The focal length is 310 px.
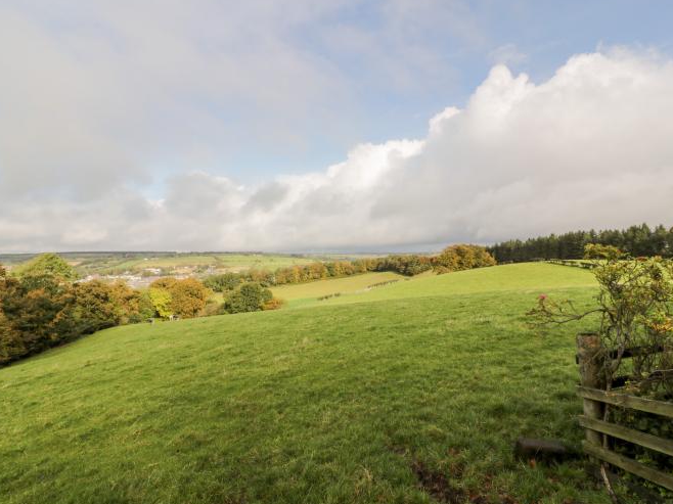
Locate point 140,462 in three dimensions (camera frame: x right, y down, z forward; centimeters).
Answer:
(-486, 527, 761)

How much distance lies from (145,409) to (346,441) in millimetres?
8065

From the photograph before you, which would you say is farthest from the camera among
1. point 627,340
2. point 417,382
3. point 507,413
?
point 417,382

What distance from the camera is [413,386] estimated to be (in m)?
9.99

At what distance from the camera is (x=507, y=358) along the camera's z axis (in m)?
11.3

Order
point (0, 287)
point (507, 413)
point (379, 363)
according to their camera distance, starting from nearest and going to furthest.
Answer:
point (507, 413), point (379, 363), point (0, 287)

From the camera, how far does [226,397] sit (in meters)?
11.2

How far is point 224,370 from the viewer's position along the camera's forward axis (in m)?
14.4

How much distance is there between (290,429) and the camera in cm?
829

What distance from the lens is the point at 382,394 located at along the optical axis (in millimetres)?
9812

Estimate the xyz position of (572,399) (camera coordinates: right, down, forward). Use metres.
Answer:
(6.04, 3.80, 7.85)

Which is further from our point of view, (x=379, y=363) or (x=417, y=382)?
(x=379, y=363)

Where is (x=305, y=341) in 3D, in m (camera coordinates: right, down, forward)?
(-1.74, 5.13, 17.32)

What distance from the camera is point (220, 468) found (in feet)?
22.8

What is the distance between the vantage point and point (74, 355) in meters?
26.5

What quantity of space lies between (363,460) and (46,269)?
8600 centimetres

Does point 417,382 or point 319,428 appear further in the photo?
point 417,382

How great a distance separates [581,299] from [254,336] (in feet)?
71.4

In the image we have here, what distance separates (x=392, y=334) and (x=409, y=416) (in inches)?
336

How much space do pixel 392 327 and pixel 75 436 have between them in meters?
14.4

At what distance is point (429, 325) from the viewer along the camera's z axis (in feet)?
57.0

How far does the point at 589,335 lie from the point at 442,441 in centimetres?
374
